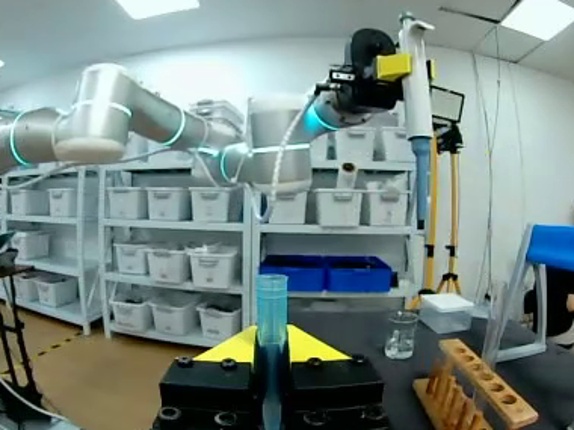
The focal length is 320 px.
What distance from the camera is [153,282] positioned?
2.12 meters

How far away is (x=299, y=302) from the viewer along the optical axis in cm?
231.6

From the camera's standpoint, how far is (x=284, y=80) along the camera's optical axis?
8.426 ft

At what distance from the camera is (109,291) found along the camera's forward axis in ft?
7.36

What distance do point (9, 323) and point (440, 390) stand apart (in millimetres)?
3188

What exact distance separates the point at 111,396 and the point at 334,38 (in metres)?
3.19

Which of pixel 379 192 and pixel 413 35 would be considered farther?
pixel 379 192

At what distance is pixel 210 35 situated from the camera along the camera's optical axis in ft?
8.24

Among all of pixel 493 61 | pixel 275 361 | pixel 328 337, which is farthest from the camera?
pixel 493 61

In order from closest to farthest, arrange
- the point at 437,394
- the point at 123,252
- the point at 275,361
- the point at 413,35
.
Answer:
the point at 275,361 → the point at 413,35 → the point at 437,394 → the point at 123,252

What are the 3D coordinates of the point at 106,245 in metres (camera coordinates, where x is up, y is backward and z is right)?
(-0.266, -2.461, -1.572)

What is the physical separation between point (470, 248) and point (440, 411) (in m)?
2.51

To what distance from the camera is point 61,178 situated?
2.60 meters

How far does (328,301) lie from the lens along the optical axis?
7.535 feet

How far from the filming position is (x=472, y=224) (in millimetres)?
2433

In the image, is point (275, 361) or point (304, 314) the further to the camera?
point (304, 314)

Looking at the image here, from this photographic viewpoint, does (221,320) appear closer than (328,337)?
No

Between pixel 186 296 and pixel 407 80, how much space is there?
241.0 centimetres

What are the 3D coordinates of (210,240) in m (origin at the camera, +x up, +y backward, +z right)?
(-0.208, -2.529, -0.617)

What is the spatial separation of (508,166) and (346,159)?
66.96 inches

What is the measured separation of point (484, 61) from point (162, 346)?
385.5 cm

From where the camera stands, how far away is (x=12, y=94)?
9.131ft

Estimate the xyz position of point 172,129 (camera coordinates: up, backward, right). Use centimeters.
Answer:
(19.7, -67.5, -25.8)
